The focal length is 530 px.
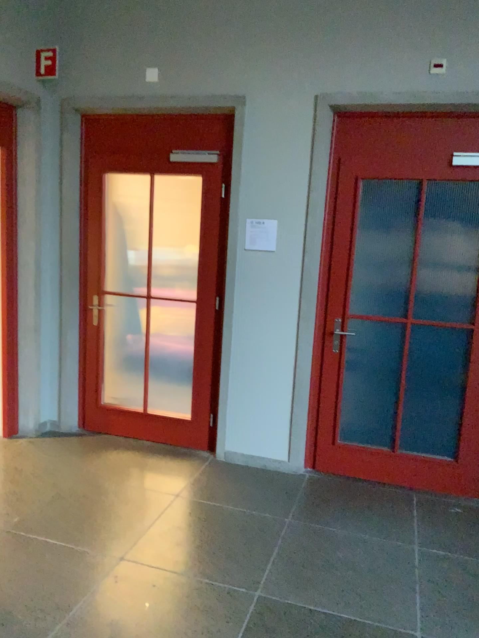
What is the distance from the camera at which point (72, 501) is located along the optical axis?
3.02m

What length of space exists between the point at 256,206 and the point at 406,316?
47.2 inches

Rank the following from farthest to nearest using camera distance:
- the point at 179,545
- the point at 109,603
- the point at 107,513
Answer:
1. the point at 107,513
2. the point at 179,545
3. the point at 109,603

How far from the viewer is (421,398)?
3.41 meters

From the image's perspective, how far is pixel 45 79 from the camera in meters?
3.75

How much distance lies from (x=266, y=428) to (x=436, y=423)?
3.63ft

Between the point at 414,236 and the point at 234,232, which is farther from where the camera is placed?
the point at 234,232

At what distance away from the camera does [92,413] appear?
409 cm

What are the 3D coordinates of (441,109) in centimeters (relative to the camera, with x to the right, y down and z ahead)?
(120, -120, 315)

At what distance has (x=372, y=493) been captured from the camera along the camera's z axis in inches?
131

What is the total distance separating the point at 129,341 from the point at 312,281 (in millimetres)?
1876

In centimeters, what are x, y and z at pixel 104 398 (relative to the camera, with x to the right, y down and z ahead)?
(-104, 67, 412)

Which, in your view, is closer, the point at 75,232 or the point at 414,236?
the point at 414,236

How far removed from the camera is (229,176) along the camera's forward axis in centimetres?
356

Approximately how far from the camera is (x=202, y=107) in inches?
139

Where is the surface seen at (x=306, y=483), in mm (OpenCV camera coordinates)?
(440, 1104, 3418)

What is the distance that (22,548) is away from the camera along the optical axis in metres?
2.55

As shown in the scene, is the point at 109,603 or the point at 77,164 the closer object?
the point at 109,603

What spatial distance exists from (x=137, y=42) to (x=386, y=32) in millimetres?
1635

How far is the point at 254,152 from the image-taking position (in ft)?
11.4

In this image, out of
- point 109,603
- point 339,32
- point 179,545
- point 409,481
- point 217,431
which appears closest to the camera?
point 109,603

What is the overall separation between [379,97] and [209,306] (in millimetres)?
1731

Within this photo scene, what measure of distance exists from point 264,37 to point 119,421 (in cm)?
286
